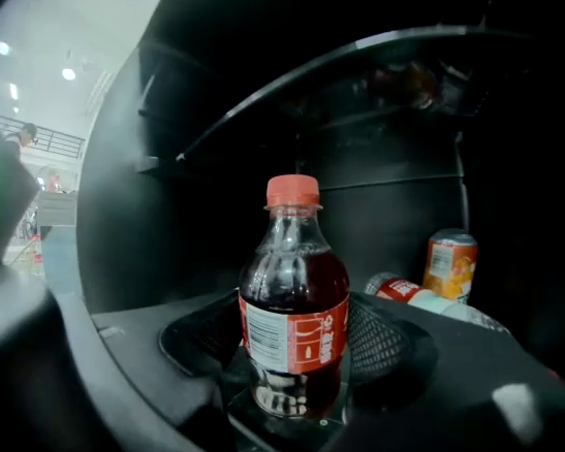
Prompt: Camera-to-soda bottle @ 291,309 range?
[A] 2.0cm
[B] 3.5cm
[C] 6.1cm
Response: C

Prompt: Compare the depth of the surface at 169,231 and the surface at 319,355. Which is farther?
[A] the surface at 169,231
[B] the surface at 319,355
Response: A

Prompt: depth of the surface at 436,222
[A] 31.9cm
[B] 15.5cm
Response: B

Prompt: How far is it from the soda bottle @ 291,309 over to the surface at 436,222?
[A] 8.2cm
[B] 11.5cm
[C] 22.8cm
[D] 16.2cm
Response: C

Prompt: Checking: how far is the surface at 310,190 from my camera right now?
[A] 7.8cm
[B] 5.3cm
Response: A

